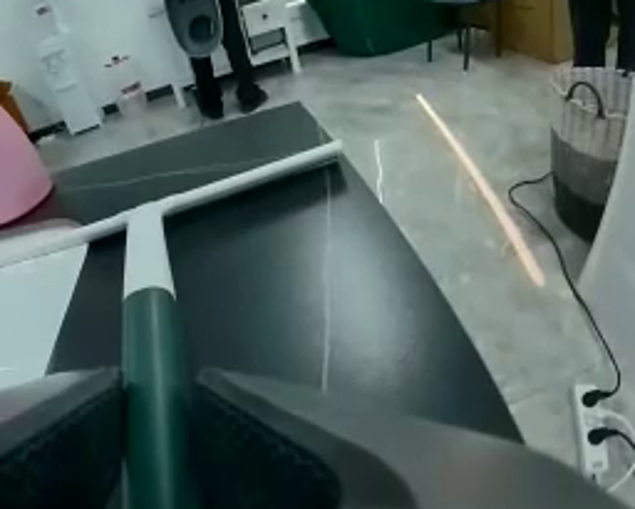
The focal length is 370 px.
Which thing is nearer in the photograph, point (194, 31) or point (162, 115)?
point (194, 31)

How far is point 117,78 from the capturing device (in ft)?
8.243

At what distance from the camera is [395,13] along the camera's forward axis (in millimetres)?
2461

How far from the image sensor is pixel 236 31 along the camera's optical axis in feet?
6.524

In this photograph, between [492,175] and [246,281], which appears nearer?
[246,281]

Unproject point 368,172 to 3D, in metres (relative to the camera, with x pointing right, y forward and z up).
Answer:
(0.215, 1.587, 0.325)

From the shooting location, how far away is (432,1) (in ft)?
7.048

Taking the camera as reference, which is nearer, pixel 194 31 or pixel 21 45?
pixel 194 31

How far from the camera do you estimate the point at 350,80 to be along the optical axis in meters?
2.382

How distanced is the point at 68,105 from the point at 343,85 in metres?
2.192

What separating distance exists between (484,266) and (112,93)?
299.6 cm

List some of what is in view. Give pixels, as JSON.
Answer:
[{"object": "handle", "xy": [140, 398]}]

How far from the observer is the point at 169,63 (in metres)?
2.391

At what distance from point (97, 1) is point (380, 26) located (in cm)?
222.0

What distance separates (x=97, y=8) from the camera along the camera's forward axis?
2.234 m

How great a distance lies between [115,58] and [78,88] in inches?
16.06

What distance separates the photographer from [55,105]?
2590 mm

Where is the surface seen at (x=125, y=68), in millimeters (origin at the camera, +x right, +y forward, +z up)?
(-1462, 2501, 1507)
